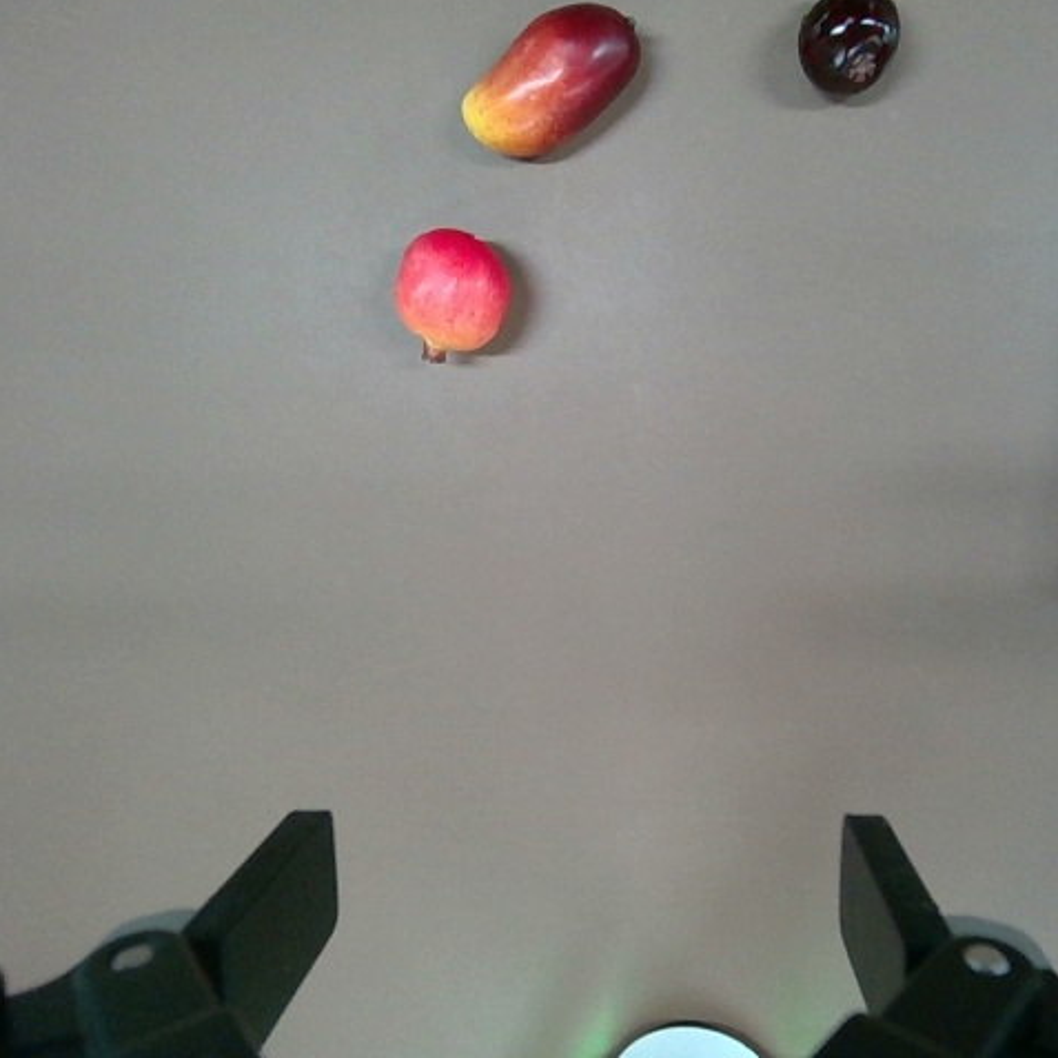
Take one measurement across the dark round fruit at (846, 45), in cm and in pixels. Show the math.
True span ≈ 5.8 cm
Edges: (799, 45), (897, 45)
Span in pixels = 897 − 799 = 98 px
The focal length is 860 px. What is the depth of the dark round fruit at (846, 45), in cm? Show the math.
Distance from the camera = focal length × true span ÷ span in pixels = 860 × 5.8 ÷ 98 = 50.9 cm
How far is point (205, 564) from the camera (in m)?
0.683
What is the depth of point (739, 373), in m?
0.603
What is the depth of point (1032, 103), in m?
0.548
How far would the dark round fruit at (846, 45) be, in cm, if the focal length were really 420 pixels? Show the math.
Distance from the camera = focal length × true span ÷ span in pixels = 420 × 5.8 ÷ 98 = 24.9 cm
